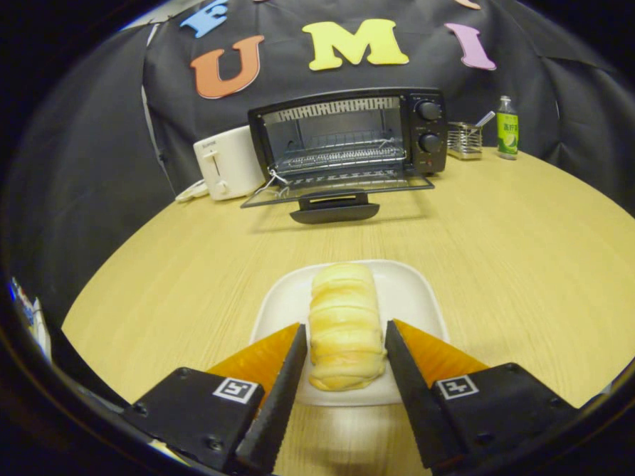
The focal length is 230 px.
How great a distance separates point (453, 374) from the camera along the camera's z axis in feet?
0.231

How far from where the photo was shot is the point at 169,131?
724 millimetres

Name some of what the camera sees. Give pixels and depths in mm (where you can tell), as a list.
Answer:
- white plate (415, 296): 165 mm
- handle (333, 208): 277 mm
- green bottle (507, 129): 373 mm
- wire rack (333, 159)
- wire basket (463, 141)
- white pop-up toaster (226, 162): 413 mm

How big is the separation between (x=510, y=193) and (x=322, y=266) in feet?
1.100

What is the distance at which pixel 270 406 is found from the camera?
6.4 cm

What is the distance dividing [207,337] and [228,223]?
257 mm

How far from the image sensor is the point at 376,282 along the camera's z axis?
0.190 metres

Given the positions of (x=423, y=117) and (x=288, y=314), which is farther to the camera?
(x=423, y=117)

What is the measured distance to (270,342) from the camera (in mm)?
118

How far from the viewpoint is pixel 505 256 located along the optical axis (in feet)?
0.569

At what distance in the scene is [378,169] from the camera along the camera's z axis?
0.373 metres

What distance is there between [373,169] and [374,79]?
0.514 m

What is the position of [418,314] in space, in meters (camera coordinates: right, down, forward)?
(0.072, 0.065, 0.150)

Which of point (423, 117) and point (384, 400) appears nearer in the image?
point (384, 400)

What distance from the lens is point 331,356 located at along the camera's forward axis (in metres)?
0.117

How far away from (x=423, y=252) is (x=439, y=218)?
0.081 metres

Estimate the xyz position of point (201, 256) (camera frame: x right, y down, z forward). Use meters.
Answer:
(-0.164, 0.029, 0.298)
